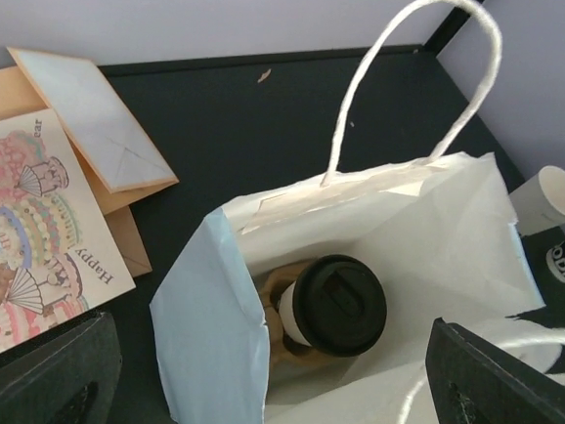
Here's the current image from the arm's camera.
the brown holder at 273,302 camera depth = 41 cm.
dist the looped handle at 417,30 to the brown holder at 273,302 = 67 cm.
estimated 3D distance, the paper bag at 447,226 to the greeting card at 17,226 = 38 cm.
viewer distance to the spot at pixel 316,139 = 59 cm.
